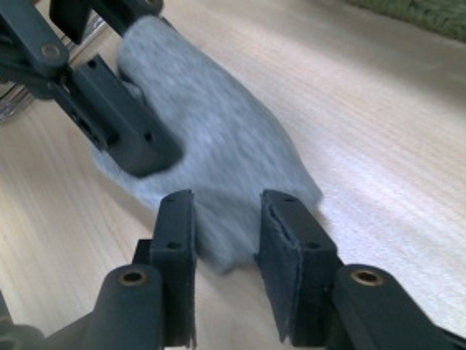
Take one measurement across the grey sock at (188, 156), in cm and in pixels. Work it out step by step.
True size ≈ 4.9 cm
Endpoints: (147, 203), (245, 91)
Apparent size = √((245 − 147)² + (203 − 91)²) = 149 px
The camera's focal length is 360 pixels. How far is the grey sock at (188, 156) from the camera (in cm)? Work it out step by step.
Distance = focal length × true size / apparent size = 360 × 4.9 / 149 = 11.8 cm
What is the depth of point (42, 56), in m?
0.099
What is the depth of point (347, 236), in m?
0.116
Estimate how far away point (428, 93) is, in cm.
12.4
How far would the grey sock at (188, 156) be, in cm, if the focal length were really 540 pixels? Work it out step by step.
Distance = focal length × true size / apparent size = 540 × 4.9 / 149 = 17.8 cm
